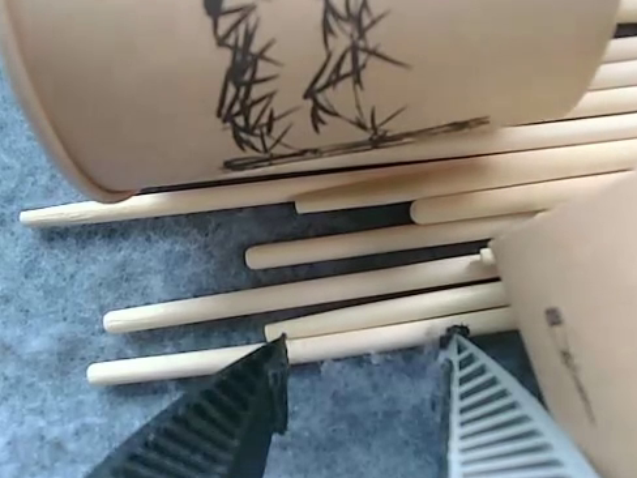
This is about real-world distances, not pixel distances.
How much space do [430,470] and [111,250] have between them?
0.094 m

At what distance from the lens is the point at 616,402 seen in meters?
0.077

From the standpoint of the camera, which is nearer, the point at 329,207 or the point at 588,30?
the point at 588,30

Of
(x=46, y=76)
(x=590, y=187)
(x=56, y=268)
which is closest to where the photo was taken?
(x=46, y=76)

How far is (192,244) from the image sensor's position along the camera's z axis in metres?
0.147

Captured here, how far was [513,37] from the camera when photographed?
0.291ft

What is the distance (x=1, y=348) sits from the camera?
0.497 ft

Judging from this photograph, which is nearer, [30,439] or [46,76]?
[46,76]

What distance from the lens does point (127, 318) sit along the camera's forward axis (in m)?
0.142

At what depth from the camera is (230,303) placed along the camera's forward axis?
0.139 meters

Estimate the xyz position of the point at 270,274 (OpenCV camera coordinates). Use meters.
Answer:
(-0.012, 0.009, 0.143)

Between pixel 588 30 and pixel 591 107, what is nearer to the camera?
pixel 588 30

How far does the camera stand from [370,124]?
97mm

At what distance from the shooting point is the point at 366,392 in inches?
5.34

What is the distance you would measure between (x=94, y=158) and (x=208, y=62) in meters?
0.024

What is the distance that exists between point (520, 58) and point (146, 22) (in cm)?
5.5

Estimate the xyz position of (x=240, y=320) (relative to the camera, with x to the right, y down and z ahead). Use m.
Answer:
(-0.019, 0.020, 0.143)

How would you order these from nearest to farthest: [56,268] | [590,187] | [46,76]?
[46,76]
[590,187]
[56,268]

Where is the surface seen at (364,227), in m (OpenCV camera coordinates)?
(0.011, -0.003, 0.141)

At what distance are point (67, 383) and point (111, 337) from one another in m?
0.016

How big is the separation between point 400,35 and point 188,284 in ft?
0.275

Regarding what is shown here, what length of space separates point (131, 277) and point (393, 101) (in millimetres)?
86

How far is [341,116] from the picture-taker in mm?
95
